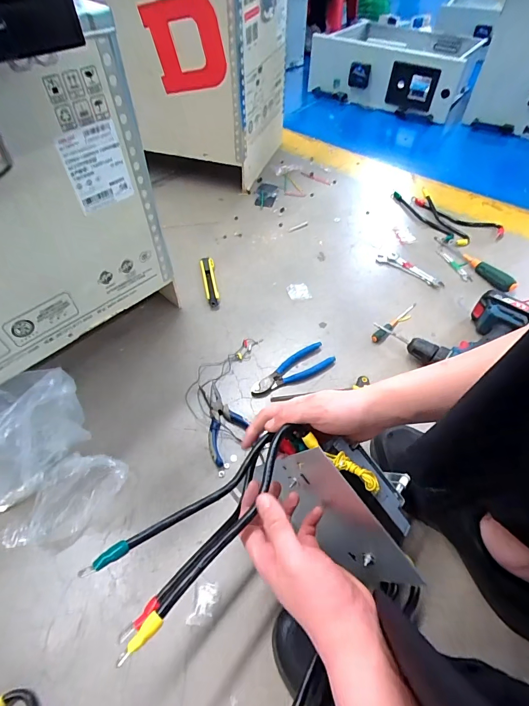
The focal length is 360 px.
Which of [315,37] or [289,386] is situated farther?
[315,37]

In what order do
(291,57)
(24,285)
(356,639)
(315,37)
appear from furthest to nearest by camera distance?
(291,57), (315,37), (24,285), (356,639)

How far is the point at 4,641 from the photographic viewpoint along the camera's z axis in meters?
0.433

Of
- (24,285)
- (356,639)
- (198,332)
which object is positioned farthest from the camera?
(198,332)

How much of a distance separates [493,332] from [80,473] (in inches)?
28.80

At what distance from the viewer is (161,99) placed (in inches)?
35.58

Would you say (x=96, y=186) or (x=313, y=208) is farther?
(x=313, y=208)

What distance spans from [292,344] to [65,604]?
0.516 metres

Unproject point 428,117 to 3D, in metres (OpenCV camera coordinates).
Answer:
(0.582, -0.836, 1.275)

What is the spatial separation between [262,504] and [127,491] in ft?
0.951

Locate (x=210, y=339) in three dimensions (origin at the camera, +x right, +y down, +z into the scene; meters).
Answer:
(-0.107, -0.026, 0.708)

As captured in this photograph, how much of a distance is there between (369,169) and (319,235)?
391mm

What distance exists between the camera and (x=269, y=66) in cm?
93.7

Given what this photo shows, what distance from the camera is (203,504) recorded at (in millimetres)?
367

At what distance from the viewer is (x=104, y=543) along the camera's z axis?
1.633 ft

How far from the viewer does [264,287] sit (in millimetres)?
796

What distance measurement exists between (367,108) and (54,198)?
1338mm

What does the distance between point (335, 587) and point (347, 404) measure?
171mm

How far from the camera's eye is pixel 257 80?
88.4 cm

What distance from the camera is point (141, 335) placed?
28.46 inches

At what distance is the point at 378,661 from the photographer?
0.864 feet

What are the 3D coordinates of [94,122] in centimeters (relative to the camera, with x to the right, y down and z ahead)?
(-20.9, -28.4, 44.3)
